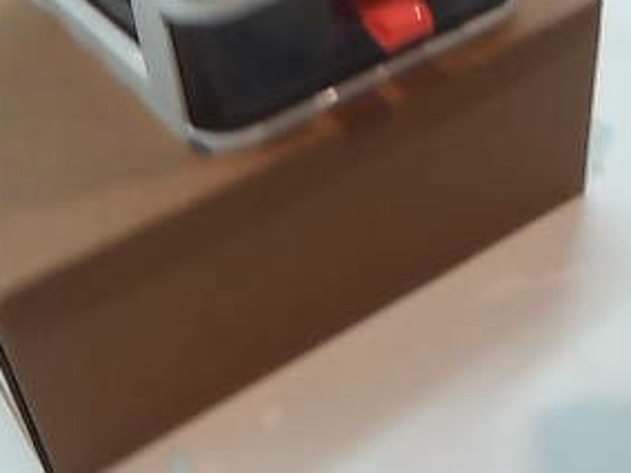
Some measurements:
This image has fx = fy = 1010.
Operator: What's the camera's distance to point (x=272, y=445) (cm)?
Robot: 33.8 cm
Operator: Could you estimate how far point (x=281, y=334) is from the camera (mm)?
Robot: 351 mm
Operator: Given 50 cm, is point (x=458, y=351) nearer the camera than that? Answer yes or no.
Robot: Yes
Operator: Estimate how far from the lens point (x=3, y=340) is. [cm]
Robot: 28.3 cm
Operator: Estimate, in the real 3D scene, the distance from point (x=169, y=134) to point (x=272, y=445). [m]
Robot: 0.108 m
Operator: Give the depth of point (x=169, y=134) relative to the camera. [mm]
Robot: 318 mm
